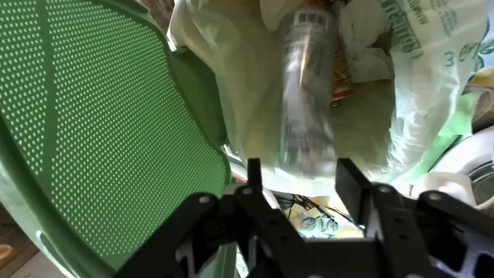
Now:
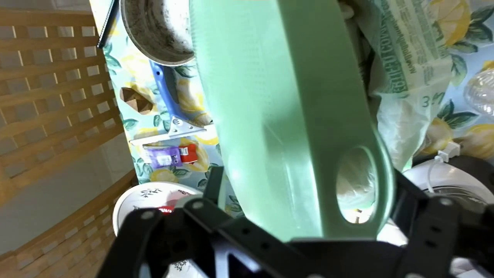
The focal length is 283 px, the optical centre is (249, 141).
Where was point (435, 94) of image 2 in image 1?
[463, 47]
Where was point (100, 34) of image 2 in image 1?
hidden
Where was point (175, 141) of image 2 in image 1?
hidden
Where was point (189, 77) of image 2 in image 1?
hidden
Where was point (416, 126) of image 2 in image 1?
[441, 92]
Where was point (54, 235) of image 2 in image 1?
hidden
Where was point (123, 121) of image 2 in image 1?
hidden
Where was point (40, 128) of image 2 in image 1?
hidden
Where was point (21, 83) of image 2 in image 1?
hidden
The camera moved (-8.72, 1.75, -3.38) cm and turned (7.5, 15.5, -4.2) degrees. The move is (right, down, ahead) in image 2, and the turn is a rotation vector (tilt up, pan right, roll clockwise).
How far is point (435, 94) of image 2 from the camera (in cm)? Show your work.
Same point in image 1: (463, 47)
Lens distortion: small
Without the rotation = (463, 47) rotated by (-7.5, -15.5, 4.2) degrees = (361, 108)
Disparity in x = 361 − 435 = -74 px
Pixels from centre = 361 − 249 = 112 px
Depth = (focal length × move right − pixels from centre × move ahead) ÷ disparity = (283 × (-8.72) − 112 × (-3.38)) ÷ (-74) = (-2467.76 − (-378.56)) ÷ (-74) = -2089.2 ÷ (-74) = 28.2 cm
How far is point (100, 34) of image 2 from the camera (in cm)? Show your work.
Same point in image 1: hidden, so can't triangulate
Estimated depth ≈ 54.1 cm
